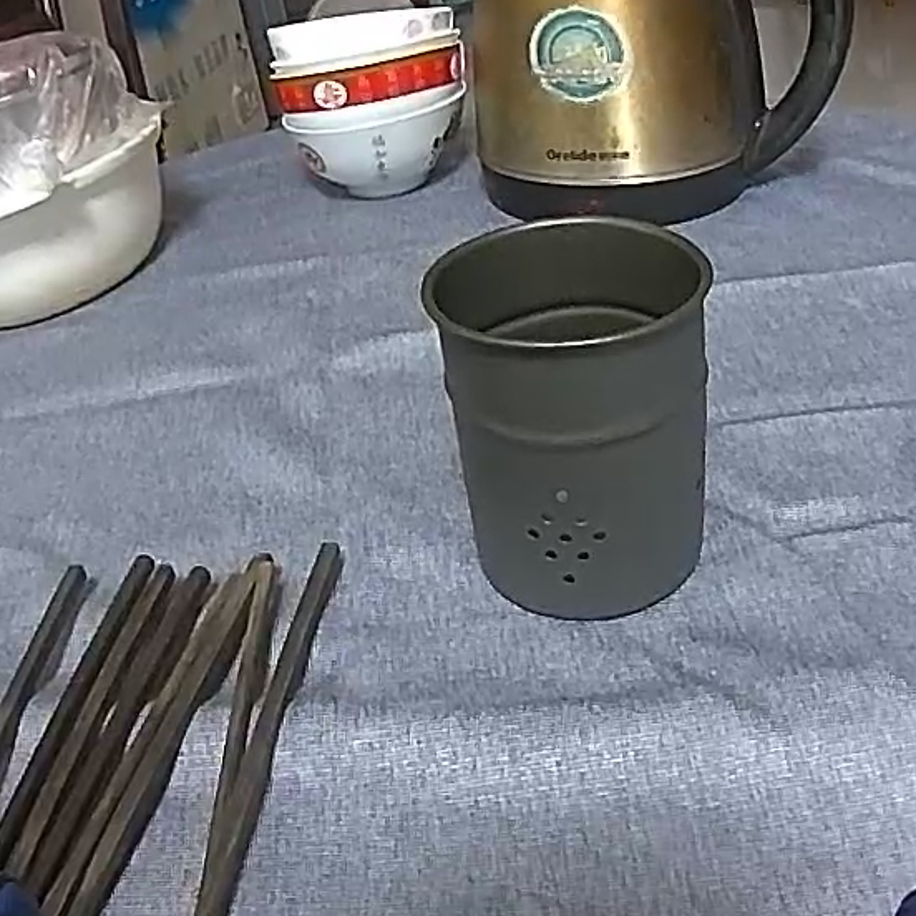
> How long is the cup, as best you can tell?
about 12.3 centimeters
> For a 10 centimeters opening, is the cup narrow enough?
yep
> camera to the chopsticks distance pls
about 27.7 centimeters
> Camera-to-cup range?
about 26.0 centimeters
